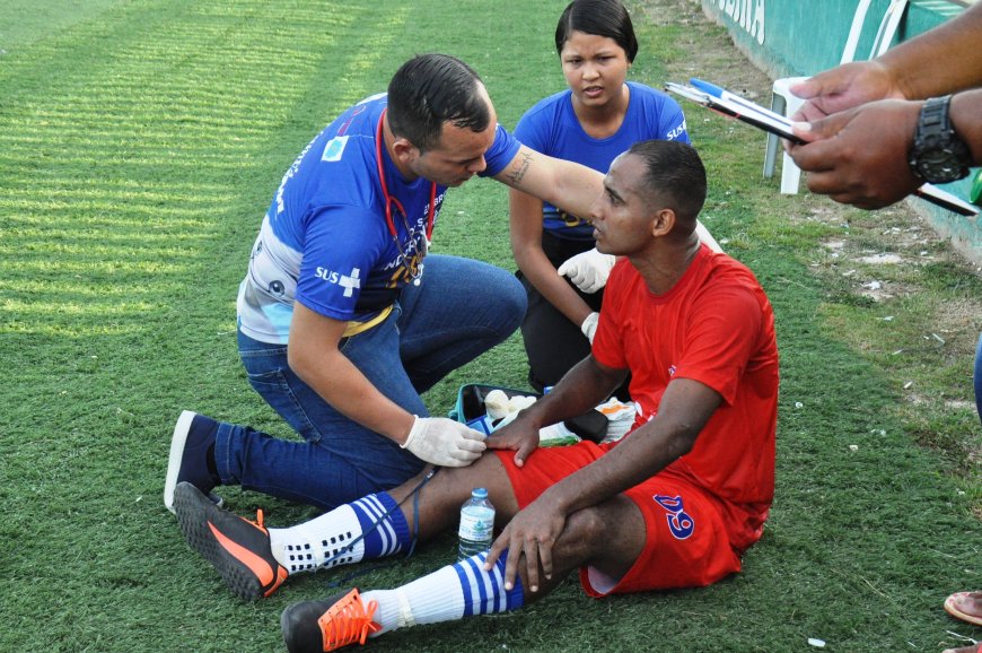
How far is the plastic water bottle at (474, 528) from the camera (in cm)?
284.8
